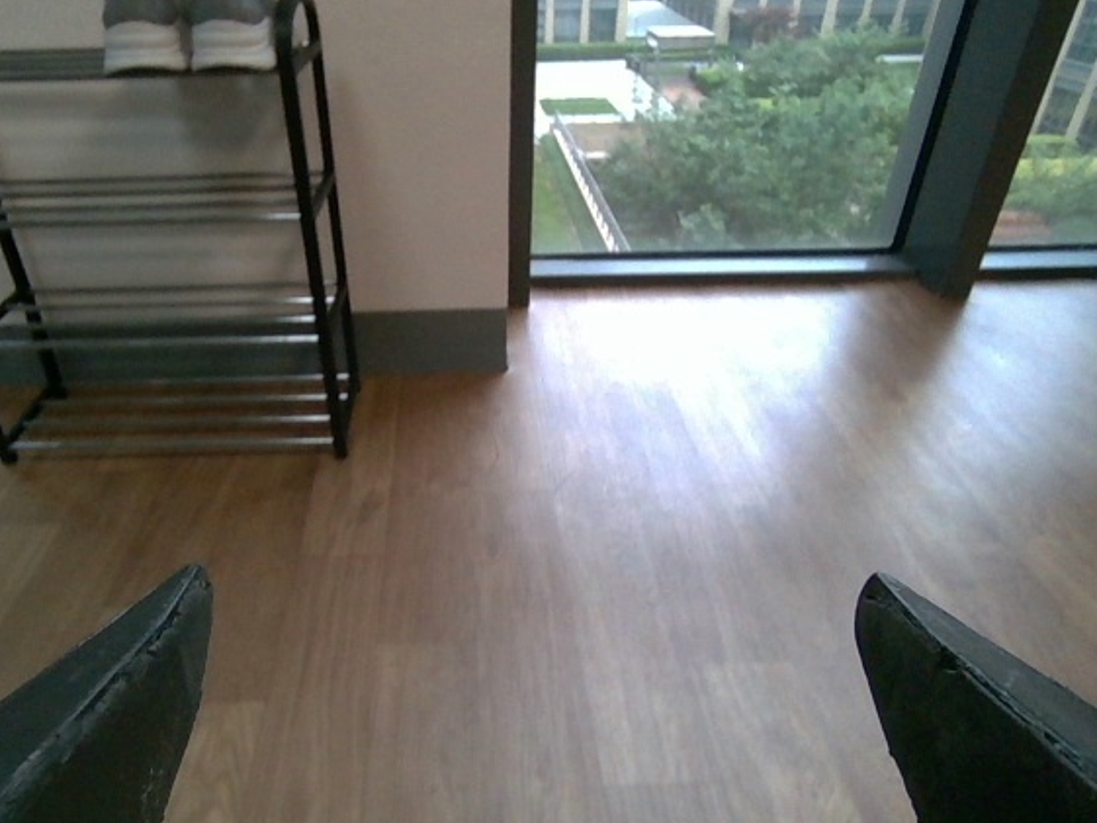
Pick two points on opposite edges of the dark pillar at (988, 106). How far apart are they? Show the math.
Actual size ~ 14.4 cm
Edges: (949, 92), (1032, 122)
Size in the image = sqrt((1032 - 949)**2 + (122 - 92)**2) = 88 px
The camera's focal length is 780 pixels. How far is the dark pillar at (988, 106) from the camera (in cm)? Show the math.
Depth = focal length * actual size / size in the image = 780 * 14.4 / 88 = 127.6 cm
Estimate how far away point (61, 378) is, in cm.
117.9
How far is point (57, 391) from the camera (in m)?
1.18
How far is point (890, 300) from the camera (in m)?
1.45
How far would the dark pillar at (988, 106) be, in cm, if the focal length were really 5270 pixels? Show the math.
Depth = focal length * actual size / size in the image = 5270 * 14.4 / 88 = 862.4 cm
